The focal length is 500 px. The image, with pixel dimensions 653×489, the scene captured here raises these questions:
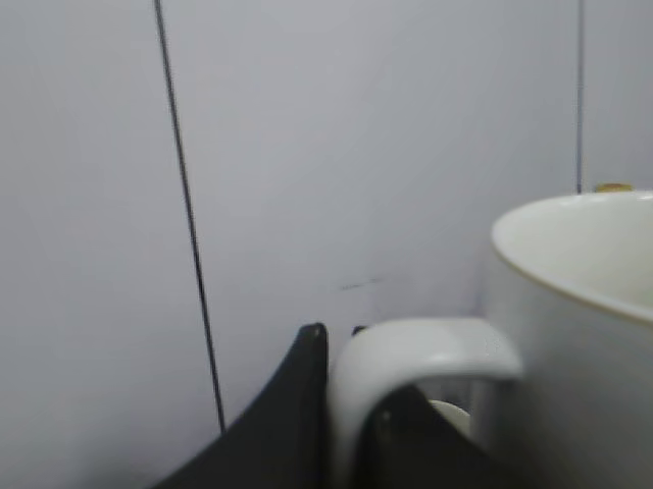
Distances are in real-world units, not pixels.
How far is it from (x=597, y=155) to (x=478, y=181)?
20.1cm

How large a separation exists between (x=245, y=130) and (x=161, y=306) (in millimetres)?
149

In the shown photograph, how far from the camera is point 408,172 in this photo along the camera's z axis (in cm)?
46.4

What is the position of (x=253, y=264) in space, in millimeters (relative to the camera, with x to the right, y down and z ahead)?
(-59, 30, 406)

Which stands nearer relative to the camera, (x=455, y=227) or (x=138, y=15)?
(x=138, y=15)

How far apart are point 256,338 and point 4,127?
23.7cm

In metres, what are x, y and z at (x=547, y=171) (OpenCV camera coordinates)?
(0.248, -0.063, 0.568)

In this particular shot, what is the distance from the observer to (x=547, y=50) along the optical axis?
1.761ft

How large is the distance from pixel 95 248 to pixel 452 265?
1.086ft

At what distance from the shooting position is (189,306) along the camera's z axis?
0.39 m

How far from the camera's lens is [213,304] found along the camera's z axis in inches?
15.70

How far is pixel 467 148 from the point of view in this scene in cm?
49.7

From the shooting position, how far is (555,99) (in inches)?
21.91

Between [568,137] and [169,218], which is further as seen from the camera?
[568,137]

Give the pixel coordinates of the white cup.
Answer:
(582, 306)

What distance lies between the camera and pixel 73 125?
343 mm

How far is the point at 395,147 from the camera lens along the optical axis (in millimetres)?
454
